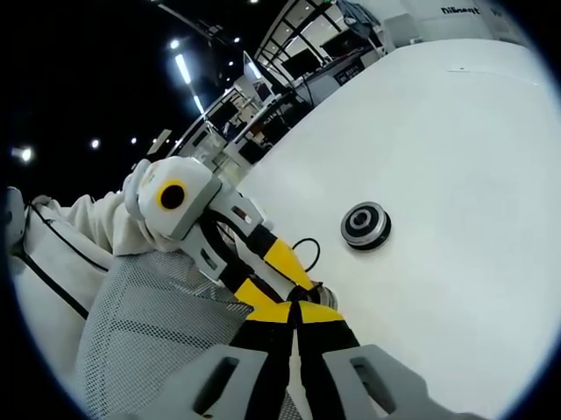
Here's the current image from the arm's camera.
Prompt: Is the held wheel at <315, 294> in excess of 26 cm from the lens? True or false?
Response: False.

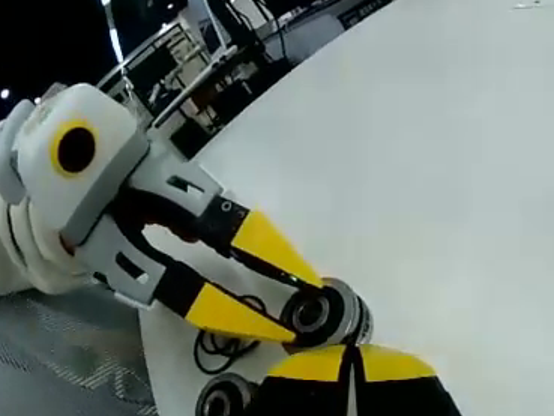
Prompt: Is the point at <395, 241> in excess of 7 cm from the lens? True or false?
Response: True.

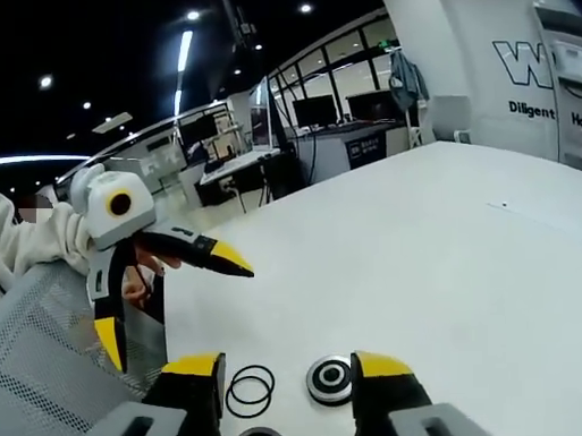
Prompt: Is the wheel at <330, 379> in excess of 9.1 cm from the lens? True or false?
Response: True.

